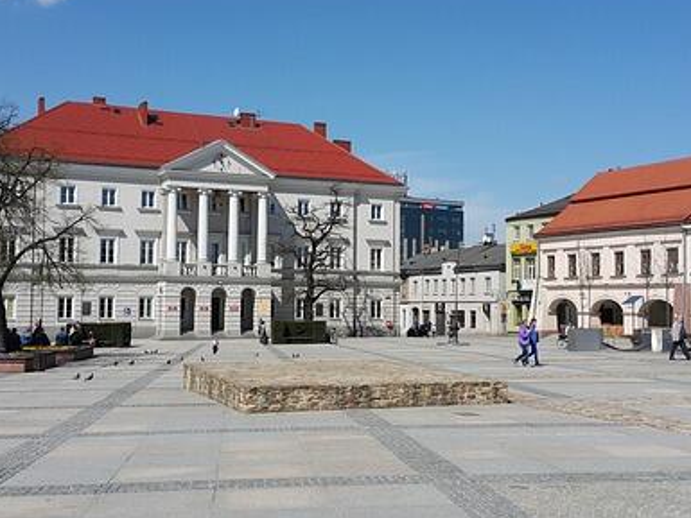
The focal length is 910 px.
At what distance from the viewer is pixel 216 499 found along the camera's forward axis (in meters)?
8.69

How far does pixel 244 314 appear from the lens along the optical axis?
7407cm

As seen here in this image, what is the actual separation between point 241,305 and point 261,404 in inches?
2276

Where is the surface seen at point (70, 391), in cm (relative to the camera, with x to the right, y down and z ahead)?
(-644, 312, 2152)

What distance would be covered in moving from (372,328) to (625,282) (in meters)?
21.4

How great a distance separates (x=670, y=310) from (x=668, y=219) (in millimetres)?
6643

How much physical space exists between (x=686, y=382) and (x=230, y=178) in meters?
52.8

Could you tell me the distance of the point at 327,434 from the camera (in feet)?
43.0

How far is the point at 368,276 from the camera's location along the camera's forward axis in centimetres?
7896

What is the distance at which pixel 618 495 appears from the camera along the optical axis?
28.7ft

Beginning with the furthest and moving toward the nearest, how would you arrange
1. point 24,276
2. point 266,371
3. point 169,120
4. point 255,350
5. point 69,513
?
1. point 169,120
2. point 24,276
3. point 255,350
4. point 266,371
5. point 69,513

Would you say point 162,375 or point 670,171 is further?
point 670,171

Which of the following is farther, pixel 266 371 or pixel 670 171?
pixel 670 171

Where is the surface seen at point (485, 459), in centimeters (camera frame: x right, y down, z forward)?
(167, 240, 1083)

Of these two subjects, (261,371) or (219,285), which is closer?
(261,371)

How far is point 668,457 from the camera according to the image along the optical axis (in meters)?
10.9

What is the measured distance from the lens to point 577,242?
239ft

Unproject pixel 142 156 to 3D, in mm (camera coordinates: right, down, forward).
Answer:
(-16187, -8161, 73337)

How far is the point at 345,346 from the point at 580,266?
2735cm

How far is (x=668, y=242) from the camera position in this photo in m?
64.7

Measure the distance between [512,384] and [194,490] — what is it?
49.2 ft

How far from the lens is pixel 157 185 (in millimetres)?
72844

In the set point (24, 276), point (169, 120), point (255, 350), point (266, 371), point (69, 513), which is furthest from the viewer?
point (169, 120)
